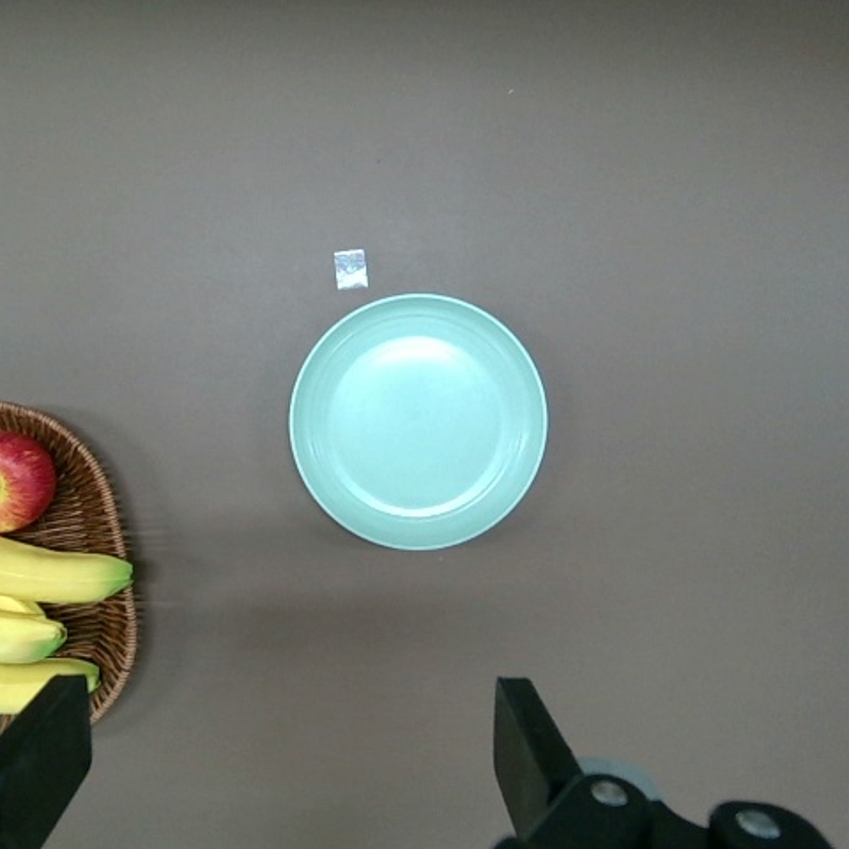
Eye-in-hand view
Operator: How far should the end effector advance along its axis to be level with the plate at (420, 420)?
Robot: 383 millimetres
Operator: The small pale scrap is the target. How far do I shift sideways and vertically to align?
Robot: 20 millimetres to the right, then 158 millimetres up
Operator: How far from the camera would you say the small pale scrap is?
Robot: 541 millimetres
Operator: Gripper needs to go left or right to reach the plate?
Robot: right
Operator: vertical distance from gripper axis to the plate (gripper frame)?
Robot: 38 millimetres up
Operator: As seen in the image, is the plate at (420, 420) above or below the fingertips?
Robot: above
